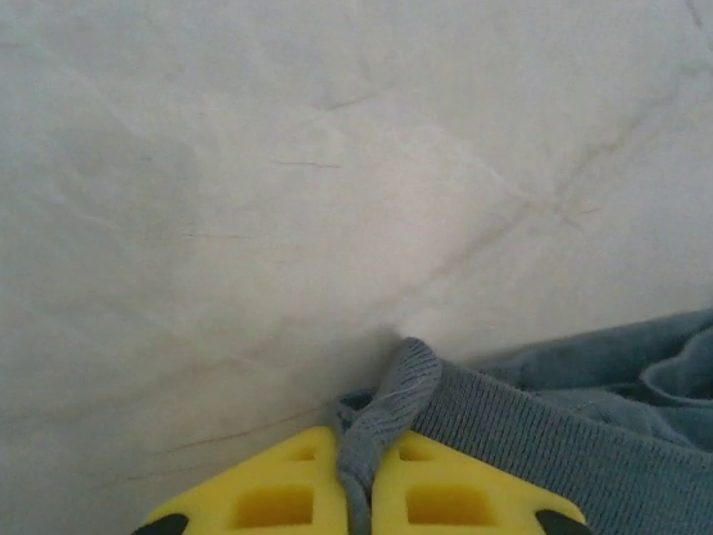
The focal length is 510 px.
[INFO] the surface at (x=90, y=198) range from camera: 75 millimetres.
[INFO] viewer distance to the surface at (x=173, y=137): 79 millimetres.
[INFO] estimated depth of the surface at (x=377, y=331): 99 millimetres.
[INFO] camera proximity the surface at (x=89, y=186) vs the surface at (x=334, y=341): The surface at (x=89, y=186).
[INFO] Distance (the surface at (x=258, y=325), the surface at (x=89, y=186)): 35 millimetres.
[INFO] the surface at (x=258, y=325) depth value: 88 millimetres.
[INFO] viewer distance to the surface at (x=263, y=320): 89 millimetres.
